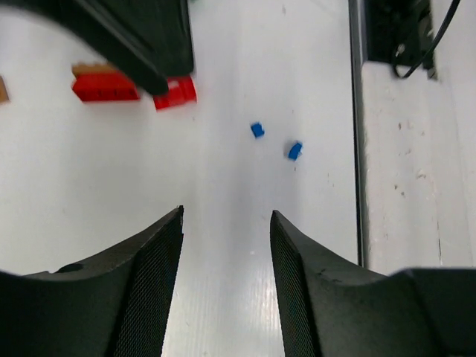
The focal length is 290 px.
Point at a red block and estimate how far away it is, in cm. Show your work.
Position in the image: (93, 87)
Edges: (105, 73), (106, 100)
Size in the image = √((106 − 105)² + (100 − 73)²) = 27 px
Physical size ≈ 2.9 cm
Depth = focal length × physical size / size in the image = 290 × 2.9 / 27 = 31.1 cm
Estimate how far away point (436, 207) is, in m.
0.348
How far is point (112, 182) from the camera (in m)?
0.311
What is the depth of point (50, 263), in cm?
28.8
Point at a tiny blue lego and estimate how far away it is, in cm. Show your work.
Position in the image: (294, 152)
Edges: (291, 158), (301, 143)
Size in the image = √((301 − 291)² + (158 − 143)²) = 18 px
Physical size ≈ 2.2 cm
Depth = focal length × physical size / size in the image = 290 × 2.2 / 18 = 35.4 cm
